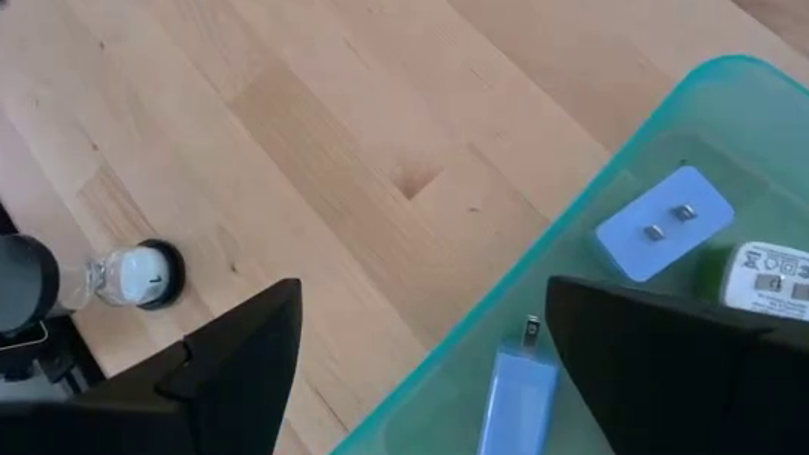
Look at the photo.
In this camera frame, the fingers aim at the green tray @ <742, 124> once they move up.
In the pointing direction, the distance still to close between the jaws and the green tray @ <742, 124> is 0.141 metres.
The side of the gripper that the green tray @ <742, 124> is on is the right.
